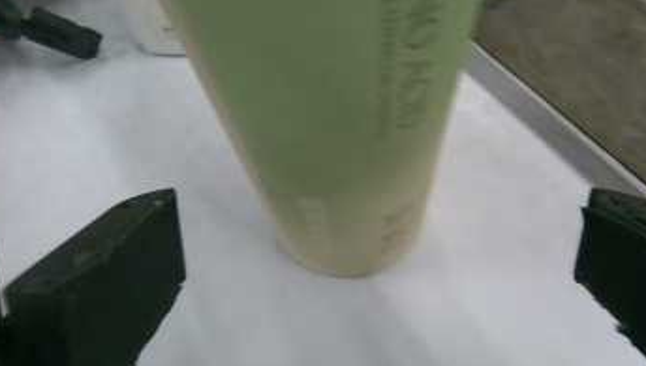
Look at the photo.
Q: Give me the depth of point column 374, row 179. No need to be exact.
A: Approximately 12 centimetres.
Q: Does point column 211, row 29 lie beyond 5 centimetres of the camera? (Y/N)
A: Y
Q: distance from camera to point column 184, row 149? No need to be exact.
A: Around 24 centimetres.
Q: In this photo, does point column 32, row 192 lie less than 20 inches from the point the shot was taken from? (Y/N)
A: Y
